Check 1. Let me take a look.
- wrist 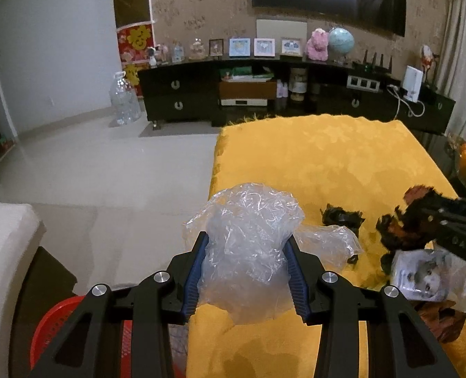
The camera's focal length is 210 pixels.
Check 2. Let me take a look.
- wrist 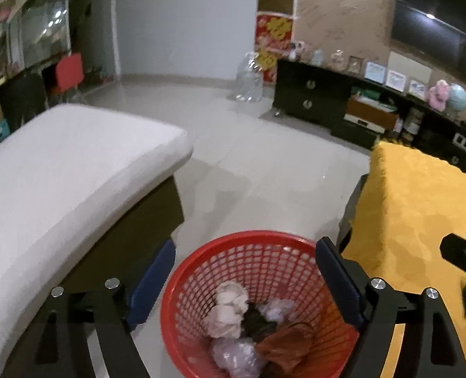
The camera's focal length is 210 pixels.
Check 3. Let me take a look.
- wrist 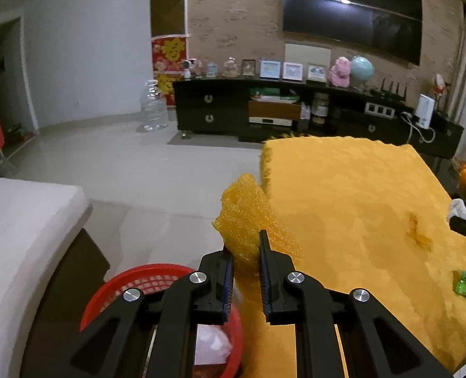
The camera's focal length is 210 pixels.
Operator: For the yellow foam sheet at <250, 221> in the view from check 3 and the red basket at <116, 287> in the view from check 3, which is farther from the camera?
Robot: red basket
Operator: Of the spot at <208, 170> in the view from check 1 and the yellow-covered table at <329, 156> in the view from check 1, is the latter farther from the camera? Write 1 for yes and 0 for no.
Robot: 0
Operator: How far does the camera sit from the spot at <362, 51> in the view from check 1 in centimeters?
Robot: 120.4
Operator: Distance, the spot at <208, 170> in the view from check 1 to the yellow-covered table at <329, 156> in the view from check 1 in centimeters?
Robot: 70.4
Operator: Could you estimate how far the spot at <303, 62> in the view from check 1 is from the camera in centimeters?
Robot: 100.3
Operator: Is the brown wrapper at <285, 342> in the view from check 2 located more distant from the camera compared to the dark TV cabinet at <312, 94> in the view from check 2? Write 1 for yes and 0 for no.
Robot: 0
